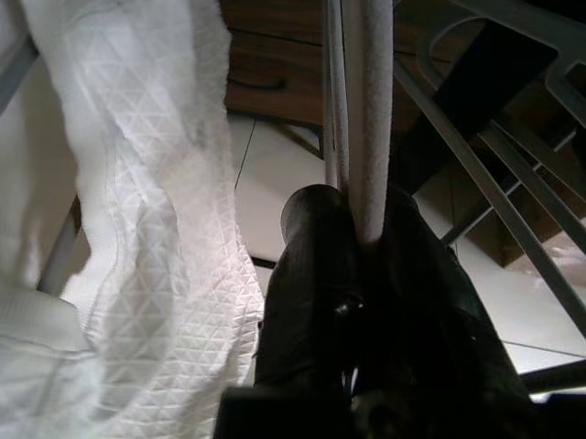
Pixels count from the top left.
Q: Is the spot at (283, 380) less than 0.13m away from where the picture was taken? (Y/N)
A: Y.
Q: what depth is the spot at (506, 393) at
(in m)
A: 0.062
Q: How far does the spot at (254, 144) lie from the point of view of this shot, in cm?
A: 90.3
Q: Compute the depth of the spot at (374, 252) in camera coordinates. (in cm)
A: 6.7
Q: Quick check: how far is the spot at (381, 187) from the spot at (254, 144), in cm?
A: 86.3
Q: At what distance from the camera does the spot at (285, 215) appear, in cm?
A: 8.6
